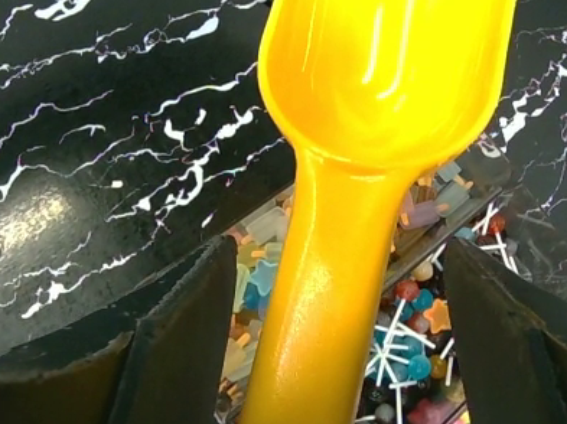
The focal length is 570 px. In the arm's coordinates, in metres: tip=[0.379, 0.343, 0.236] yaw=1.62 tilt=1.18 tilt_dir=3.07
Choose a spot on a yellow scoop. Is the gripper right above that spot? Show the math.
Yellow scoop: pixel (390, 41)
Spot straight below the gripper: (338, 249)
Gap right in the image ≈ 0.011 m
Gap up in the image ≈ 0.054 m
Image right, in the arm's axes = (cos(yaw), sin(yaw)) = (cos(1.62), sin(1.62)) = (-0.049, 0.999)
Image up, in the arm's axes = (-sin(yaw), cos(yaw)) = (-0.999, -0.049)
Move = gap right × image right + gap up × image up = 0.011 × (-0.049, 0.999) + 0.054 × (-0.999, -0.049) = (-0.054, 0.008) m
Target = tip + move = (0.379, 0.343) + (-0.054, 0.008) = (0.325, 0.351) m
Distance to move = √((-0.054)² + 0.008²) = 0.055 m
Lined up (within 0.02 m)? 0.055 ≥ 0.02, so no
